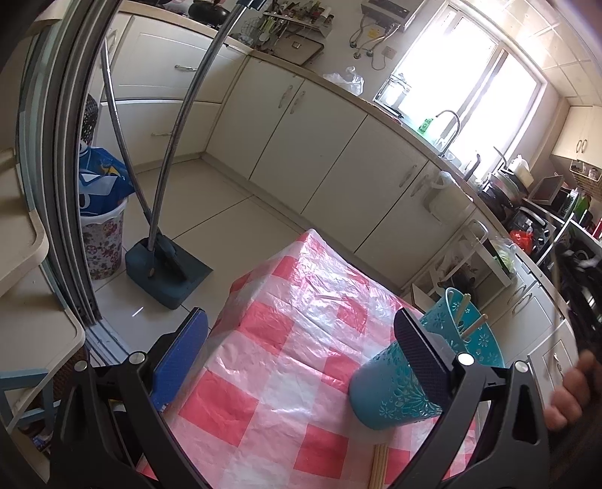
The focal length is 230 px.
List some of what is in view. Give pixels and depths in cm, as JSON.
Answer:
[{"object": "floral bin", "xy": [102, 241], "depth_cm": 45.7}, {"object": "teal holder", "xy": [391, 388], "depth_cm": 19.1}, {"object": "red-checked tablecloth", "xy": [286, 357], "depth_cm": 24.1}]

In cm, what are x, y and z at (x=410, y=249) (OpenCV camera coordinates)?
(60.1, 2.5, 116.0)

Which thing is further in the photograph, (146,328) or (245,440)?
(146,328)

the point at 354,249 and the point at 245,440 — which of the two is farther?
the point at 354,249

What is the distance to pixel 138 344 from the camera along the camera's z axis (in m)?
0.48

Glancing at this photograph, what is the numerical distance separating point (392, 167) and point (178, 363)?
1.16 metres

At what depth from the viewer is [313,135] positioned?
1.09 m

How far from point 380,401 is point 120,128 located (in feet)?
2.27

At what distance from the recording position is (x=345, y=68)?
125.5 centimetres

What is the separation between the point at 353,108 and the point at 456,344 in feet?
3.66

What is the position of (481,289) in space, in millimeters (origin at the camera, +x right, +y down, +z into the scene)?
(1096, 272, 1064)

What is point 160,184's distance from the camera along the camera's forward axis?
0.41 metres

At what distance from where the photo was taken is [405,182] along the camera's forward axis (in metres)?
1.03

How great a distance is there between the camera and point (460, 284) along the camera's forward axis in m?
1.03

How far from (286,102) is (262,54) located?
358 mm

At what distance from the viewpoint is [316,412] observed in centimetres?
20.4

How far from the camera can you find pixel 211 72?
87.4 centimetres

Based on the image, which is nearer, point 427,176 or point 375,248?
point 427,176
